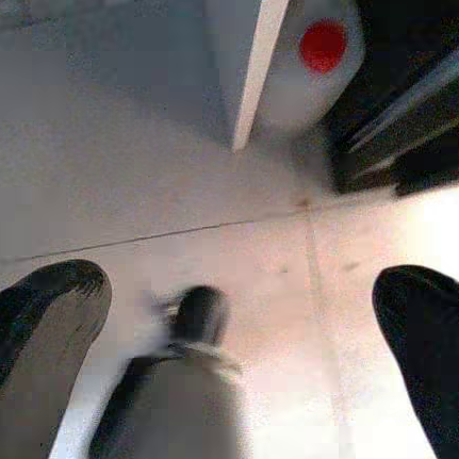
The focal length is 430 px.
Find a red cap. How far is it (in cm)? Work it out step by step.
Position in the image: (309, 53)
Endpoints: (299, 46), (346, 46)
Apparent span = 346 − 299 = 47 px
True span ≈ 4.6 cm
Distance from the camera = focal length × true span / apparent span = 430 × 4.6 / 47 = 42.1 cm
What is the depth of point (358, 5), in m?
0.408
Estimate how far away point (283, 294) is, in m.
0.614
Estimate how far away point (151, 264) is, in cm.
63.2
